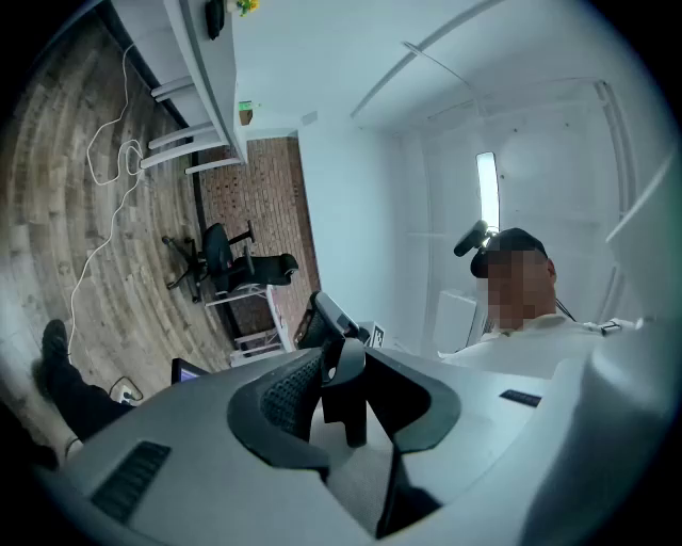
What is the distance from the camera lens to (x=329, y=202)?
6.613 feet

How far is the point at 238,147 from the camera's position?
44.51 inches

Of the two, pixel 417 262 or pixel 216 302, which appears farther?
pixel 417 262

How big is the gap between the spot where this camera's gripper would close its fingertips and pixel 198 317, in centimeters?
186.5

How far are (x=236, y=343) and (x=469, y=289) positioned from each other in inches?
130.25

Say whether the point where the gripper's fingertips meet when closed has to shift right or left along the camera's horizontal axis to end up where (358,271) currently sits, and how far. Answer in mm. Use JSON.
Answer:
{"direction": "right", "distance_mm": 276}

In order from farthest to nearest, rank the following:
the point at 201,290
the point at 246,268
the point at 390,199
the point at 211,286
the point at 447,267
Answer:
1. the point at 390,199
2. the point at 447,267
3. the point at 211,286
4. the point at 201,290
5. the point at 246,268

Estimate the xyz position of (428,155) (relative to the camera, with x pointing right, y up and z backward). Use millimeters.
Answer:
(1276, 1642, -1831)

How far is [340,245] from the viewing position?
2.20m

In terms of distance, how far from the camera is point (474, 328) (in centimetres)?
155.9

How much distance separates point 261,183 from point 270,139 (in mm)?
645

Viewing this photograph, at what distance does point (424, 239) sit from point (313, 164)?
6.327 feet

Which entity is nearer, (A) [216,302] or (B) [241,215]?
(A) [216,302]

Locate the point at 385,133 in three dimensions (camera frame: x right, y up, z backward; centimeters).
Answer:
(72.1, 215.3, -203.8)

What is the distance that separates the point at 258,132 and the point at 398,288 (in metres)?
3.14

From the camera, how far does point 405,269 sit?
106.29 inches

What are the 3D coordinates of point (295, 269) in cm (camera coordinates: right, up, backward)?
(-45.9, 0.6, -164.2)

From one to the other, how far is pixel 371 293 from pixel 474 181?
2.13 metres

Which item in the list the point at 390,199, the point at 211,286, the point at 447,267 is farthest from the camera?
the point at 390,199

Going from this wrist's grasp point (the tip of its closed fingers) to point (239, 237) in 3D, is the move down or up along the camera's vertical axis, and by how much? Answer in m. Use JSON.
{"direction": "up", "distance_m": 0.396}

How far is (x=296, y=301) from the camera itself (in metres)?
2.28

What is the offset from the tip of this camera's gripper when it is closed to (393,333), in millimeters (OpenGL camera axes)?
(1062, -1205, -2851)

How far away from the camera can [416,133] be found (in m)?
1.85

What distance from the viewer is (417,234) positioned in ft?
7.88

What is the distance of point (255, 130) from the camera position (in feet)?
4.78

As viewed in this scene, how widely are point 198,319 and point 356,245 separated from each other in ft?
6.91
